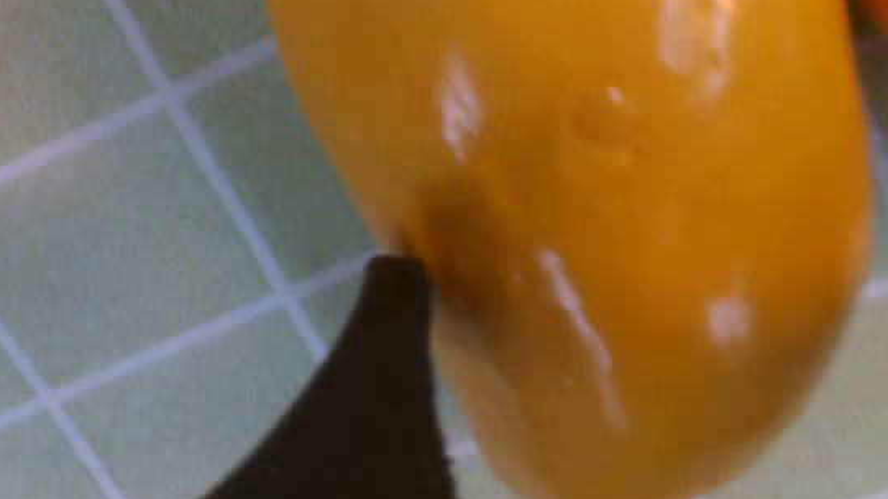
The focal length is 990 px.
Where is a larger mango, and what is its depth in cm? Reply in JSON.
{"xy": [575, 48], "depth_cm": 9.9}
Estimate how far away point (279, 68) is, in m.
0.16
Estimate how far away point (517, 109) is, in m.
0.10
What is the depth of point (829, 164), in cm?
10.6
